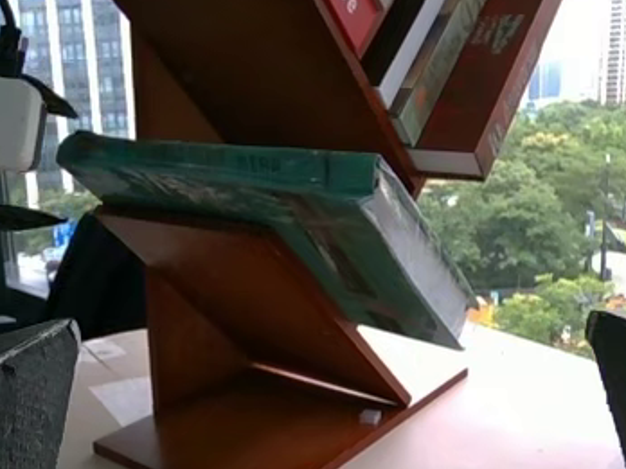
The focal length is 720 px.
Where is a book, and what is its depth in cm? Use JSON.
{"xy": [468, 124], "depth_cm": 44.0}
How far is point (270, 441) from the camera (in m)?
0.482
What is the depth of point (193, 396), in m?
0.558
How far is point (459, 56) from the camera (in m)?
0.473
